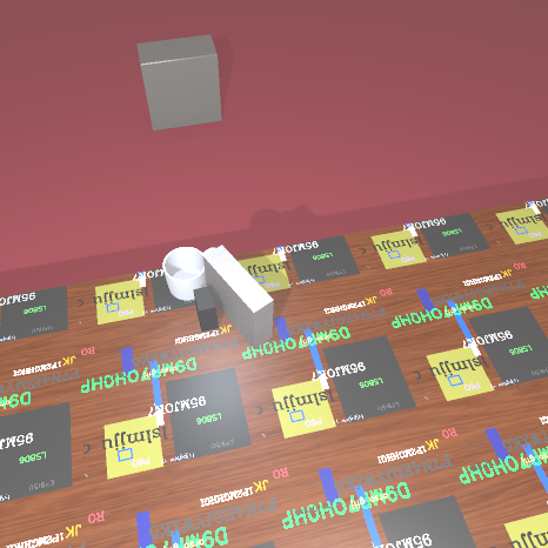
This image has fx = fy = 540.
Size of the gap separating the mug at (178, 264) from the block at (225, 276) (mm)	8
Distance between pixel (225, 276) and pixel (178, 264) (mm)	181
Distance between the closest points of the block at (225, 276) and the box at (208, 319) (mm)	9
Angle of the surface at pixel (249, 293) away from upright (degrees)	90
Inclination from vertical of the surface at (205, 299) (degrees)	90
